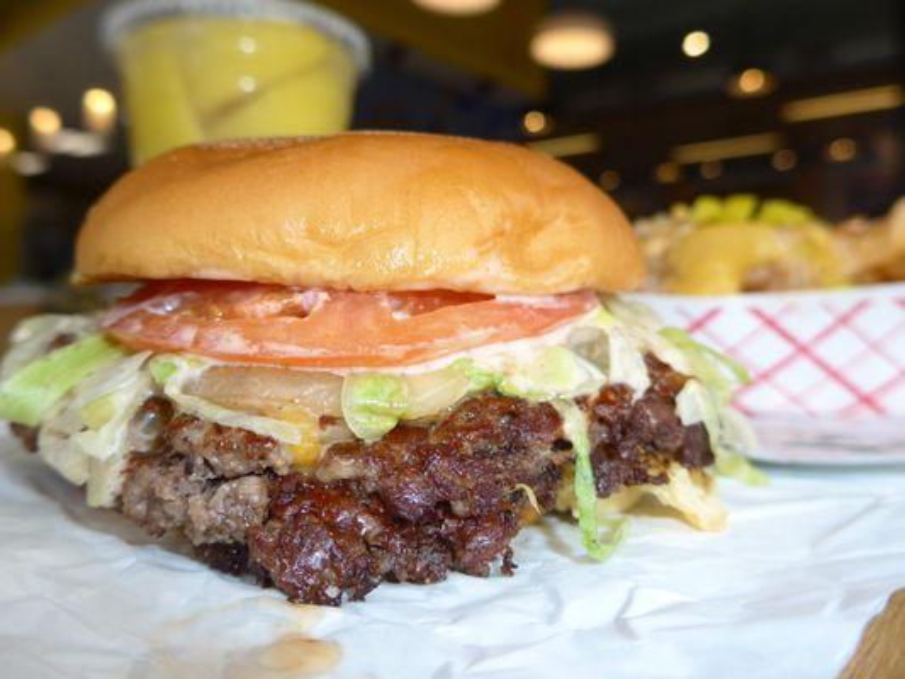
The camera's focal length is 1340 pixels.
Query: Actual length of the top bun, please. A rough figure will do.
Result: Around 10 cm
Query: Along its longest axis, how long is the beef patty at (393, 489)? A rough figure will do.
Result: Around 11 cm
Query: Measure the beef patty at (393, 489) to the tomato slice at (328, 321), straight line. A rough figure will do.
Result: Around 3 cm
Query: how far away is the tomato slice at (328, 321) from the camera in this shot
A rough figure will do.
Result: Around 25 cm
